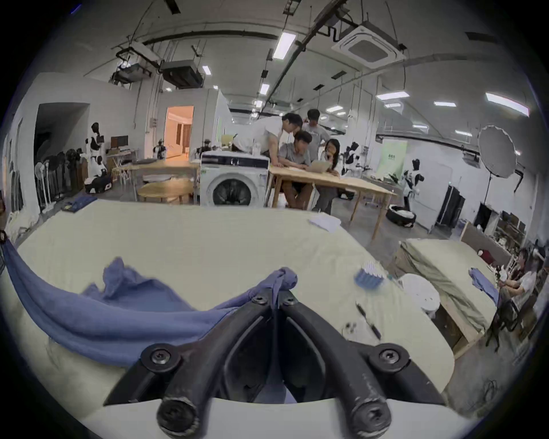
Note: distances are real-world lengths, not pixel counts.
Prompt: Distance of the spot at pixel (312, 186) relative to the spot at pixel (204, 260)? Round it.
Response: Roughly 6 feet.

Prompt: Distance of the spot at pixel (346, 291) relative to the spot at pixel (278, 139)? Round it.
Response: Roughly 6 feet.

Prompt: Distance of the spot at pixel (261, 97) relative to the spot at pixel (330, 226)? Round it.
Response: Roughly 28 feet.

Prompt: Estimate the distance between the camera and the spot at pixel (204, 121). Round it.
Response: Roughly 16 feet.

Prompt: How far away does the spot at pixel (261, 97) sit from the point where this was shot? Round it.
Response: Roughly 22 feet.

